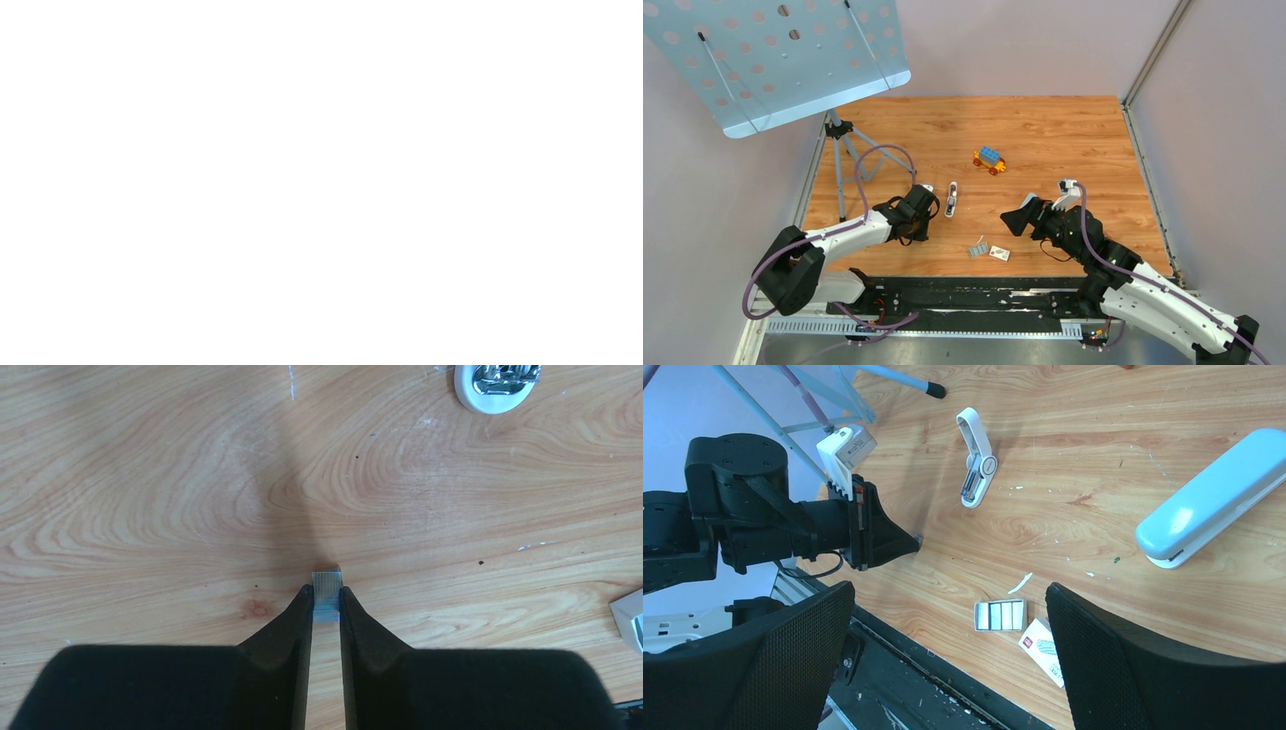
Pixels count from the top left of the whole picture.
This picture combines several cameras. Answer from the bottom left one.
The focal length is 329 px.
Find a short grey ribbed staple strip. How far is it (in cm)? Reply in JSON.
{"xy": [327, 584], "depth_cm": 14.8}
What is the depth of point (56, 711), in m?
0.03
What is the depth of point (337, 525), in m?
0.14
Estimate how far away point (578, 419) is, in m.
0.13
